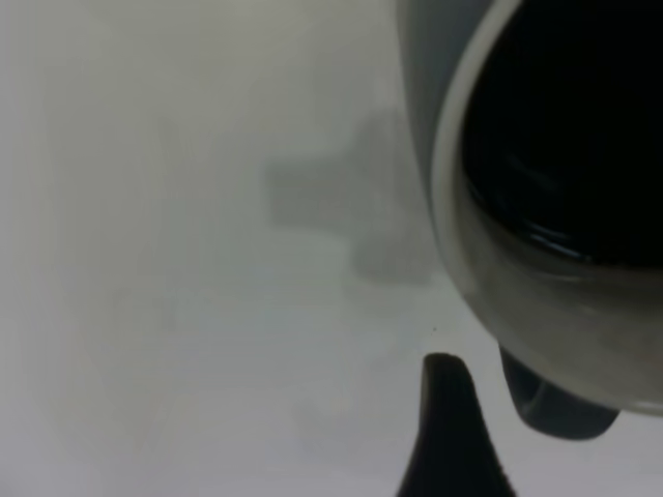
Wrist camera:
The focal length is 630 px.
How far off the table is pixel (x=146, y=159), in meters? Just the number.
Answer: 0.000
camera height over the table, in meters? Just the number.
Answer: 0.175
